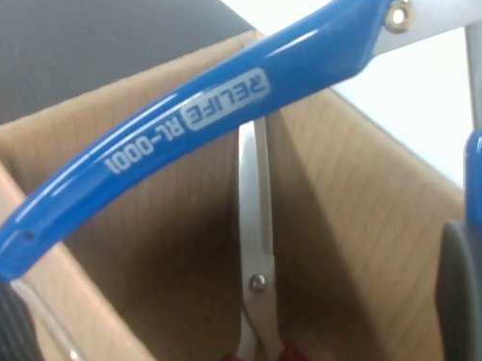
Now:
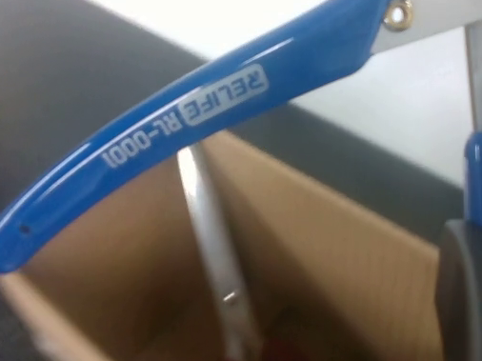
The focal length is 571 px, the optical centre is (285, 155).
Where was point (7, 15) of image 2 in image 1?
[38, 27]
